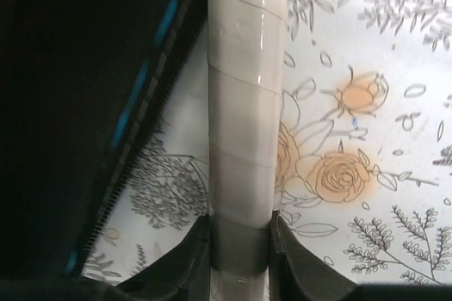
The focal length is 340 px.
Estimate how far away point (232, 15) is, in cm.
9.8
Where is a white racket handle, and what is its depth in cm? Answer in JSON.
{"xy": [248, 0], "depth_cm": 9.6}
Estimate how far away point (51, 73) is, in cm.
13.1
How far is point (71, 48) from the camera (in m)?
0.127
